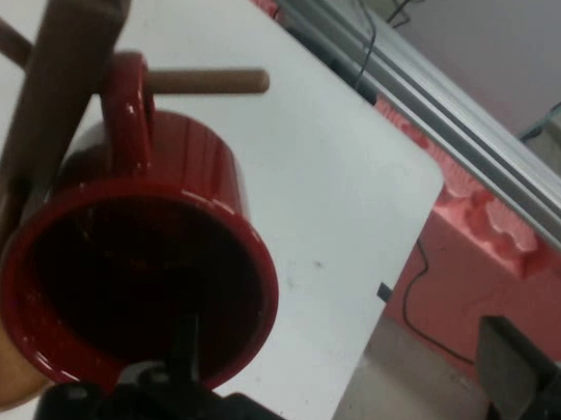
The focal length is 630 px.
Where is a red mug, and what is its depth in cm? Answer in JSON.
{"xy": [142, 241], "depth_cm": 31.5}
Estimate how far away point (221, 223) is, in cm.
21.8
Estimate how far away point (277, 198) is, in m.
0.607
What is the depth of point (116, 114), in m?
0.215
